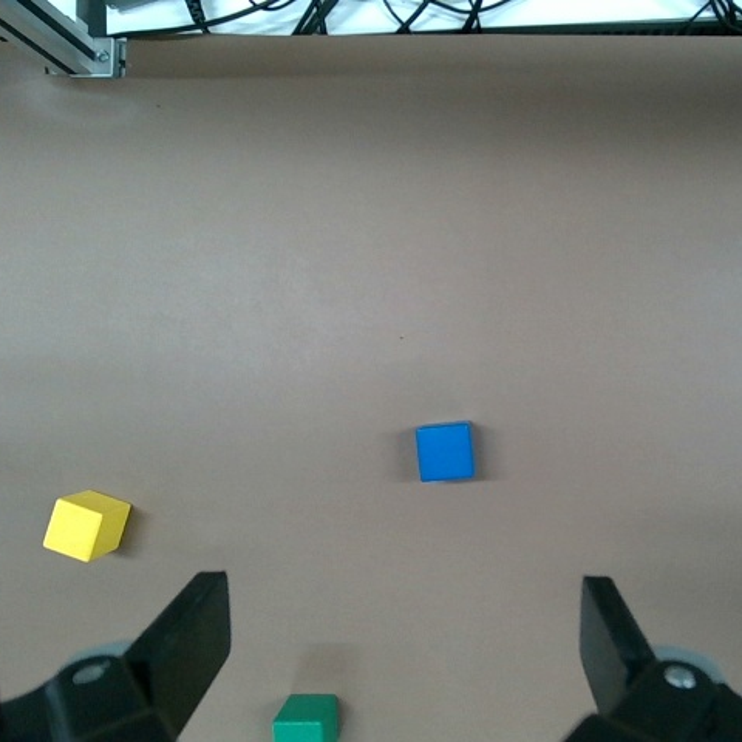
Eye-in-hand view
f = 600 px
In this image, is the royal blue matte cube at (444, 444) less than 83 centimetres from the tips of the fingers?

yes

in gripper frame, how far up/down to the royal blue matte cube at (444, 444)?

down: 5.0 centimetres

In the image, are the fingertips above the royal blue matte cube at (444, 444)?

no

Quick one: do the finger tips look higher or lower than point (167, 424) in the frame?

lower

